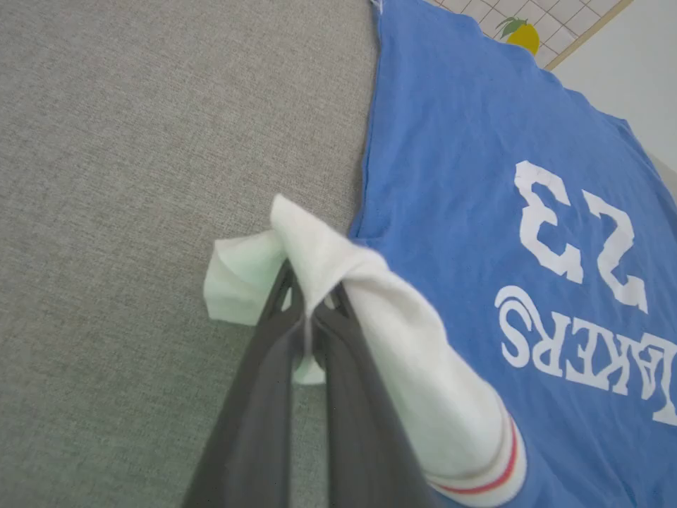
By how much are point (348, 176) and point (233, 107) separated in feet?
0.225

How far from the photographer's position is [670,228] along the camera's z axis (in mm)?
341

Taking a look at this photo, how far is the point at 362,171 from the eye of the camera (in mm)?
178

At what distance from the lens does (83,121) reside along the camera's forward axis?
0.435 feet

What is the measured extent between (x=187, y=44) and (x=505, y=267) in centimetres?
21.4

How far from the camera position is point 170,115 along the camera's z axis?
0.492ft

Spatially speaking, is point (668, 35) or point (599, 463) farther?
point (668, 35)

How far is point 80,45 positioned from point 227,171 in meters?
0.094

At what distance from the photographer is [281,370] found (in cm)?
6.8

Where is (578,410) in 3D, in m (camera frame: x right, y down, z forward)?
(0.130, 0.085, 0.201)

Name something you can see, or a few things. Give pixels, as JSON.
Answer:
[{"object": "white sleeve", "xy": [403, 339]}]

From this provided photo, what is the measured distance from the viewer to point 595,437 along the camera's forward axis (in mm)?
200

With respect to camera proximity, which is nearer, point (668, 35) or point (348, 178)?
point (348, 178)

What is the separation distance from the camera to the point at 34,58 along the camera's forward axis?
132mm

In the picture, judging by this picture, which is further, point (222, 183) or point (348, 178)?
point (348, 178)

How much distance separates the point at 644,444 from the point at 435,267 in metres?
0.172

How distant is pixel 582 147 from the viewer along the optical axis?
0.320m

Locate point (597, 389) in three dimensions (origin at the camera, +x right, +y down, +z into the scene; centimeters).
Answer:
(14.7, 7.7, 21.1)
